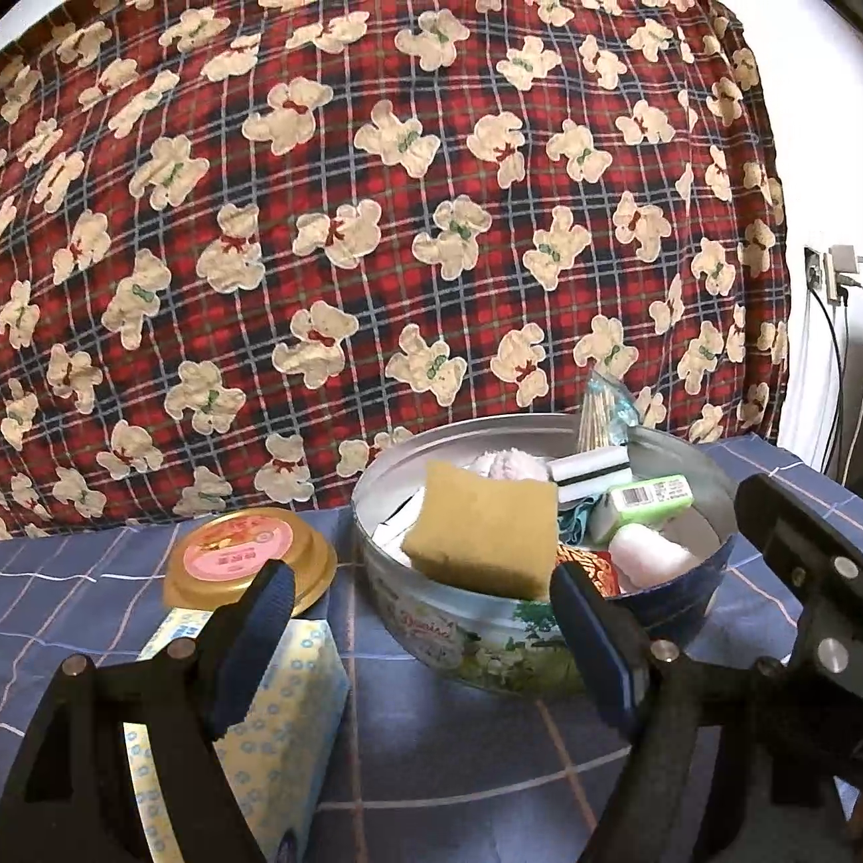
To place the yellow sponge at the yellow tissue pack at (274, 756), the robot would have to move it horizontally to the left in the image.
Compared with the round cookie tin at (218, 558), the yellow sponge sits to the right in the photo.
the round cookie tin at (218, 558) is the destination; in depth from the camera, the yellow sponge goes farther
The vertical direction in the picture that takes the yellow sponge to the yellow tissue pack is down.
In distance from the camera, the round cookie tin at (218, 558) compared with the yellow tissue pack is farther.
Toward the round cookie tin at (218, 558), the yellow tissue pack must move in the image in this vertical direction: up.
